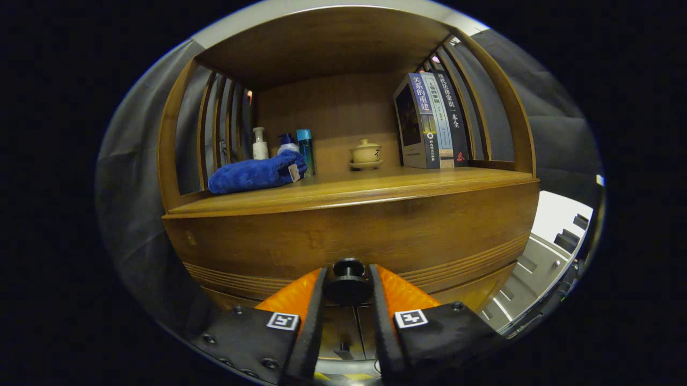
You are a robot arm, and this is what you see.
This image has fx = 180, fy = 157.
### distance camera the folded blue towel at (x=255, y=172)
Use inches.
I'd estimate 10.2 in.

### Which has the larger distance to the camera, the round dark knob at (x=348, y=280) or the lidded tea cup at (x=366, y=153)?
Looks like the lidded tea cup.

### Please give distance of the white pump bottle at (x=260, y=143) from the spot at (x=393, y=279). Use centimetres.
About 49.3 cm, straight-line.

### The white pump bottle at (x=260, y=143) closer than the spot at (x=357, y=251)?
no

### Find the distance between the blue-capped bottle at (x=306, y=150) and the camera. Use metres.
0.431 m.

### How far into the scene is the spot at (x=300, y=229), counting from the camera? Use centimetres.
14.5 cm, roughly.

